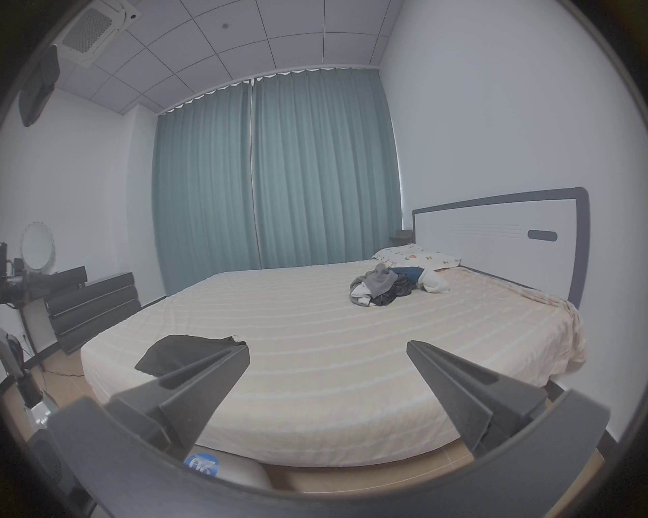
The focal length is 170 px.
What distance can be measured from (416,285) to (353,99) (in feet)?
7.300

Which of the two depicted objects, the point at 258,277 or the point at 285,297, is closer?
the point at 285,297

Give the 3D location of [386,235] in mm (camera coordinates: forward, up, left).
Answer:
(1978, 272, -730)

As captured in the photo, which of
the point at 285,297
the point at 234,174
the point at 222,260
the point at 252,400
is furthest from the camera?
the point at 222,260

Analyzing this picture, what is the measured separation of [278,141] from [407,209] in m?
1.651

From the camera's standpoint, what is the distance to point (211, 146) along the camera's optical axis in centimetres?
171.8

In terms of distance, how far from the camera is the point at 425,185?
1.346 m

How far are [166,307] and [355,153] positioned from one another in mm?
2180

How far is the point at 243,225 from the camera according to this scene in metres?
1.910

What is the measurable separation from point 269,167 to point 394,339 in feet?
6.627

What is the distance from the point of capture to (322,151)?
5.838 feet

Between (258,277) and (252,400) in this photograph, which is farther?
(258,277)

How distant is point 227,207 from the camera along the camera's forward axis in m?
1.866

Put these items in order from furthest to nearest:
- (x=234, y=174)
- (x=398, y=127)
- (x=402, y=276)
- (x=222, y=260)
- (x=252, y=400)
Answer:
(x=222, y=260)
(x=234, y=174)
(x=398, y=127)
(x=402, y=276)
(x=252, y=400)

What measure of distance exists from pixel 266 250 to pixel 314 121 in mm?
1616

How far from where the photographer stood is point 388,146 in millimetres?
1763

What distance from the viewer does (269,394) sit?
308mm

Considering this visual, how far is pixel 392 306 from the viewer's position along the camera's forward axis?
67.0 cm

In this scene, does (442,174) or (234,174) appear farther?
(234,174)

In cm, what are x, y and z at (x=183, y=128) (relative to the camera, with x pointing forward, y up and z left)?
(163.5, 179.7, 194.1)

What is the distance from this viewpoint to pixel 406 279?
0.785m

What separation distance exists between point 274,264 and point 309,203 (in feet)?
2.619

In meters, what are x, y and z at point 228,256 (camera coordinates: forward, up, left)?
(1.971, 0.028, 1.156)
